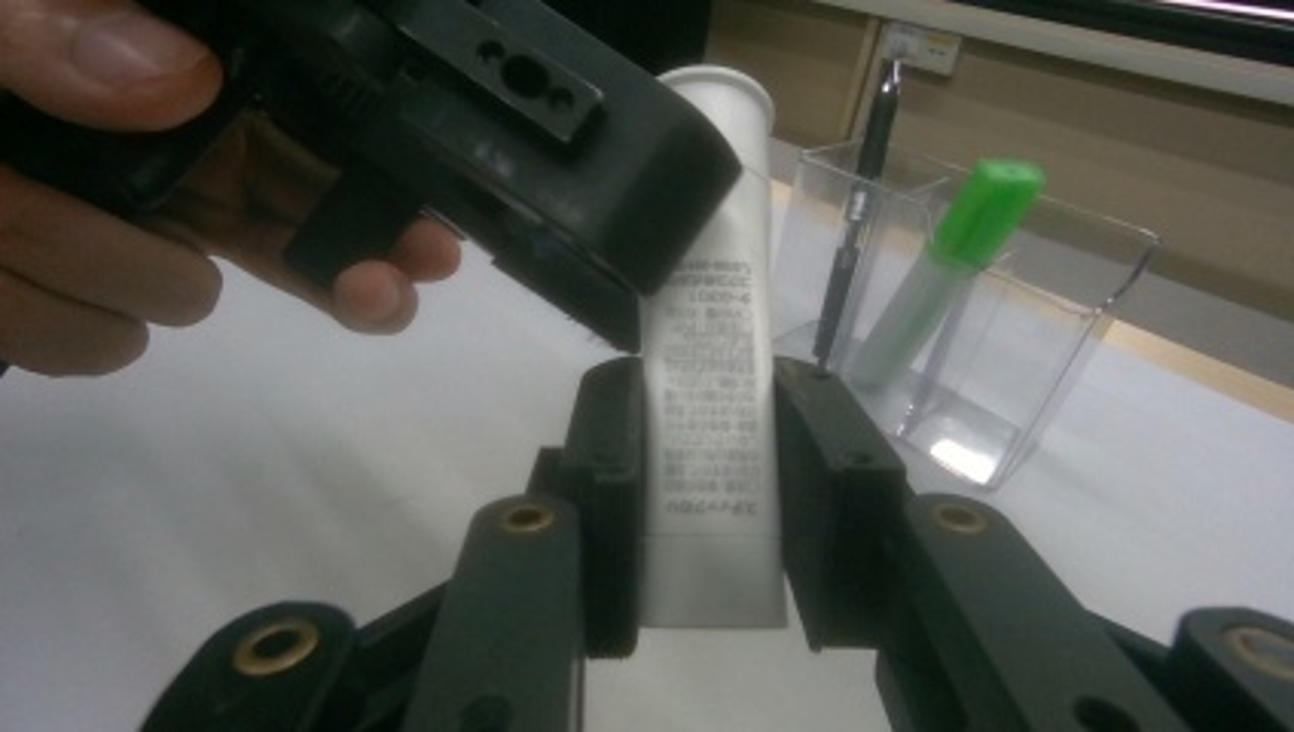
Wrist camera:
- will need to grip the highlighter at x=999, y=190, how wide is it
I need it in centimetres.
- 2.0 centimetres
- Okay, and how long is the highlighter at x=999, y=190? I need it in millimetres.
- 108 millimetres
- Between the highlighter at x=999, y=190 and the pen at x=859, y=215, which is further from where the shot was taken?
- The pen
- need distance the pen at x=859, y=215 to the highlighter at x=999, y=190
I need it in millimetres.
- 55 millimetres
